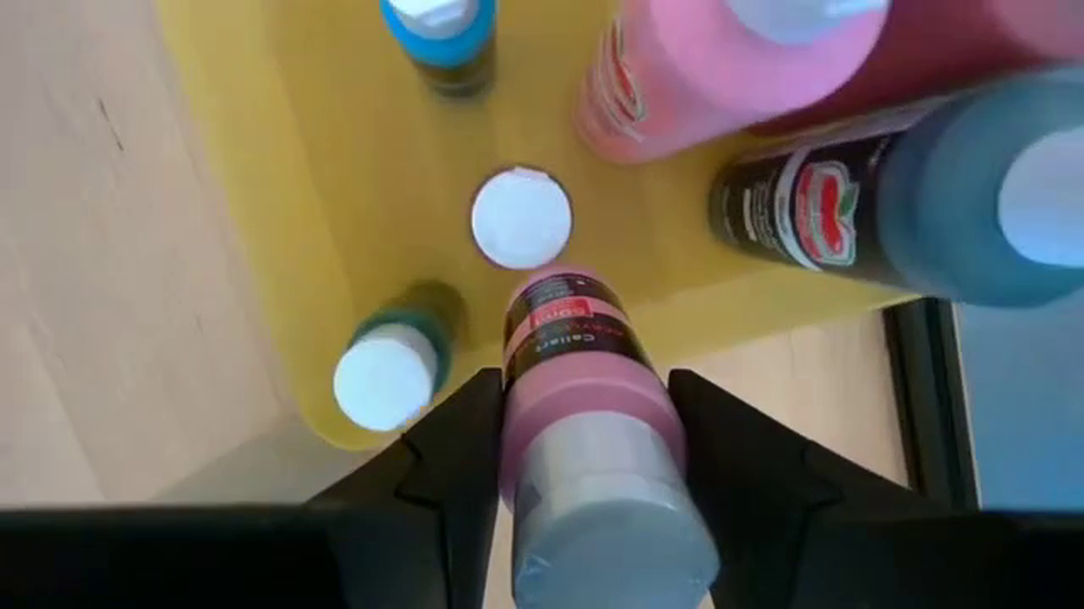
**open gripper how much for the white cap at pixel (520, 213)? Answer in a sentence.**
From the image, the width of the white cap at pixel (520, 213) is estimated at 2.7 centimeters.

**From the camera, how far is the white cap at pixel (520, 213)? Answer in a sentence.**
From the lens, the white cap at pixel (520, 213) is about 14.7 centimeters away.

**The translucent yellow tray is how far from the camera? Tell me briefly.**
The depth of the translucent yellow tray is 23.9 centimeters.

